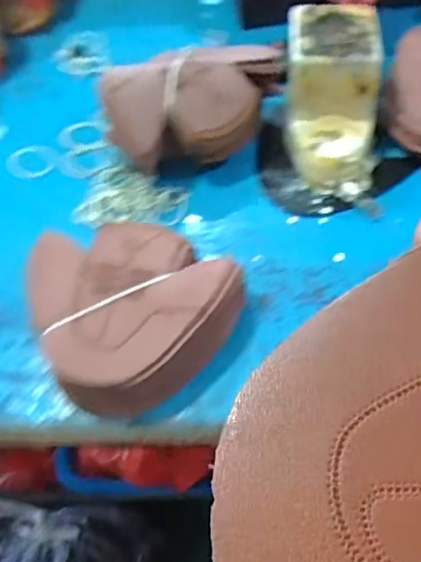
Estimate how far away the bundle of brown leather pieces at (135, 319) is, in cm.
57.5
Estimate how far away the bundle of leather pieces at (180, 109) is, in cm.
69.0
